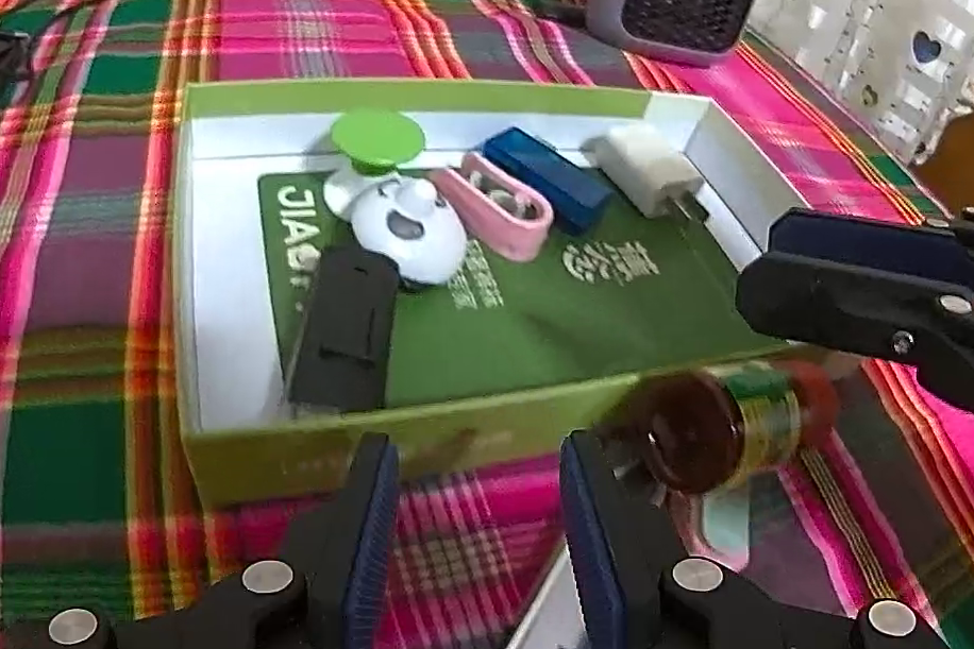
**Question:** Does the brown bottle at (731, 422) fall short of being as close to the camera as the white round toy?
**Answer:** no

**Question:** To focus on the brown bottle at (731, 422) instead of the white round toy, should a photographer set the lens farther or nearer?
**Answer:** nearer

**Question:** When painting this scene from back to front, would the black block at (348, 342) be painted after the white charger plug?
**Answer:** yes

